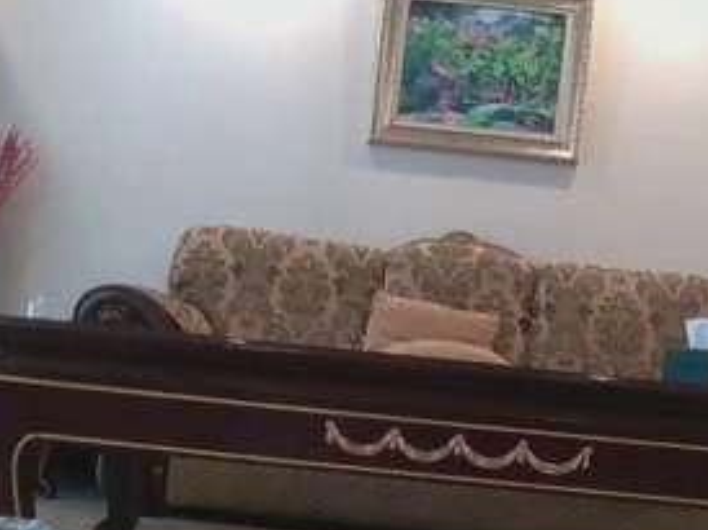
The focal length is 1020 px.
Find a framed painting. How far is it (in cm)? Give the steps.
Pixel: (484, 58)
Endpoints: (382, 57), (585, 77)
Size in pixels = sqrt((585 - 382)^2 + (77 - 57)^2) = 204 px
Real size ≈ 77.4 cm
Depth = focal length * real size / size in pixels = 1020 * 77.4 / 204 = 387.0 cm
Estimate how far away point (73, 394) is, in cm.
173.4
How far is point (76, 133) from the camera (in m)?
3.874
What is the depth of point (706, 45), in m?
3.819
